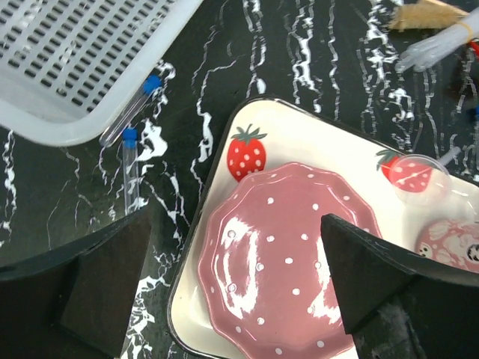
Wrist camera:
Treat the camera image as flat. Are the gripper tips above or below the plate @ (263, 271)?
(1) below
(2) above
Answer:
2
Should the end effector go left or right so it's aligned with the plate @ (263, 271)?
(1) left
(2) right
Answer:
2
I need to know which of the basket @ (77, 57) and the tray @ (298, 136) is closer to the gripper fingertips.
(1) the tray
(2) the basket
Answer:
1
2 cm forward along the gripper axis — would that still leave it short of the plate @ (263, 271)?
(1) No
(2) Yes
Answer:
2
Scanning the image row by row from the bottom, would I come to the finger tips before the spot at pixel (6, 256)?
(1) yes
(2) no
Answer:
2
